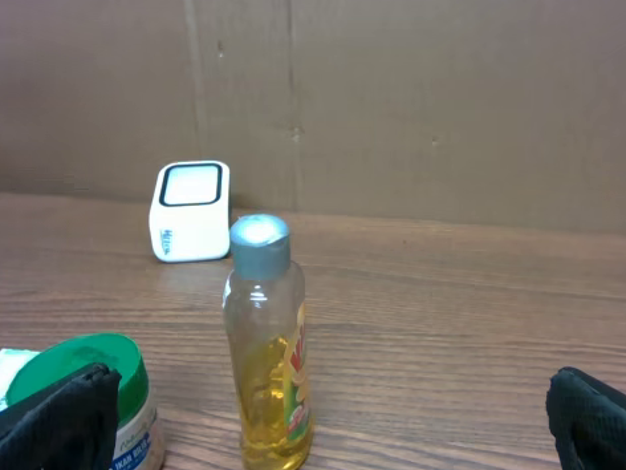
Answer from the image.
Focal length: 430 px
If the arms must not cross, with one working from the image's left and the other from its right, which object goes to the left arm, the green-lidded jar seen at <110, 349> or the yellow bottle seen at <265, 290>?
the green-lidded jar
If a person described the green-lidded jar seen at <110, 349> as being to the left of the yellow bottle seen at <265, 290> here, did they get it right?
yes
